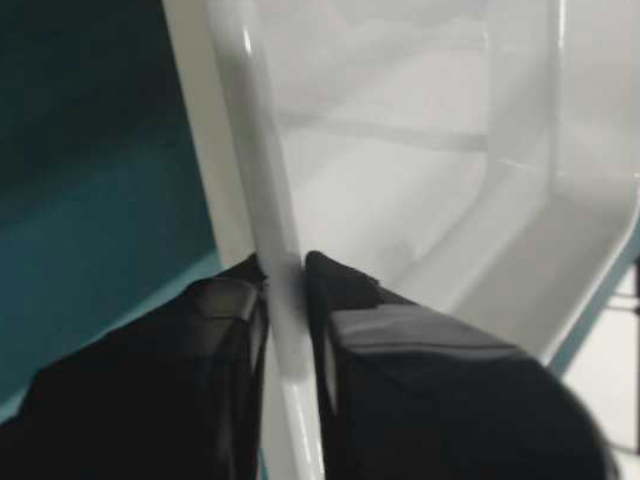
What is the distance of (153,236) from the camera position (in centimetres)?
22.3

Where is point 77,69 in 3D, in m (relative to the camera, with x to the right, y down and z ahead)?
(-0.063, -0.044, 0.192)

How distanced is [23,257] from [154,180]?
0.147 ft

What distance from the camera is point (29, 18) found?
0.587 feet

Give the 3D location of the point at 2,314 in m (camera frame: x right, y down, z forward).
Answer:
(-0.081, 0.019, 0.189)

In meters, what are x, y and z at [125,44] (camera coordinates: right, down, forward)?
(-0.053, -0.053, 0.203)

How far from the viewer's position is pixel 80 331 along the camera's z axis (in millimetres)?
210

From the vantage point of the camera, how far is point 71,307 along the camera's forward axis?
0.206 meters

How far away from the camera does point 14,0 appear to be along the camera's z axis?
0.175 m

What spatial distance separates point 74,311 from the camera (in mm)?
207

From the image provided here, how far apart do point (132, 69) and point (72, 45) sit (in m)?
0.020

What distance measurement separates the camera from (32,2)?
179mm

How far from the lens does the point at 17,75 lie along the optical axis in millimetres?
180

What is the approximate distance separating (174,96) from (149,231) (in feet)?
0.133

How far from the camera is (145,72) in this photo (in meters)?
0.210
